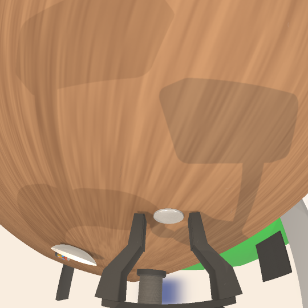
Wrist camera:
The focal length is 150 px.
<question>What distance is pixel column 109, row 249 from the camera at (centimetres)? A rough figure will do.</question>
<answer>approx. 23 cm</answer>
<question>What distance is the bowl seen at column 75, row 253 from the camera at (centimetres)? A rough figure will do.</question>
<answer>approx. 25 cm</answer>
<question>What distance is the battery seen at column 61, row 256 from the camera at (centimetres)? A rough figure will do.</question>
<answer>approx. 41 cm</answer>
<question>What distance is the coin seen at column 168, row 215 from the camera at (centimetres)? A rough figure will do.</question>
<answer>approx. 12 cm</answer>
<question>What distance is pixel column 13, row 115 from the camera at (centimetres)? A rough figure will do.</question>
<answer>approx. 7 cm</answer>
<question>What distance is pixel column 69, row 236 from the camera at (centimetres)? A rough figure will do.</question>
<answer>approx. 22 cm</answer>
